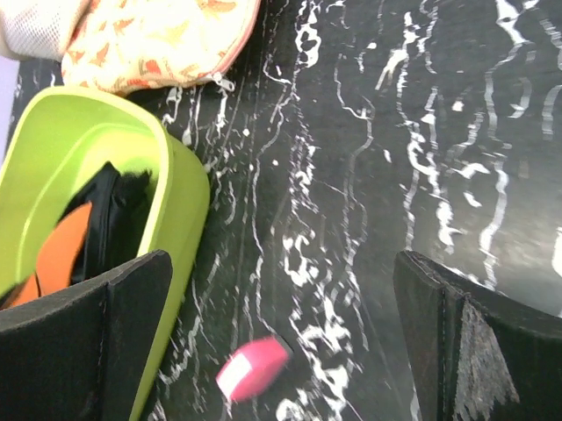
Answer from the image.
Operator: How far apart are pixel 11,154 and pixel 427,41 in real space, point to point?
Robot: approximately 450 millimetres
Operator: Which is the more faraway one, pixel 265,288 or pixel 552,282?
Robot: pixel 265,288
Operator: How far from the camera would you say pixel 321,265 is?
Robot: approximately 301 millimetres
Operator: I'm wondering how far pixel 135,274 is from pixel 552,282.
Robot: approximately 230 millimetres
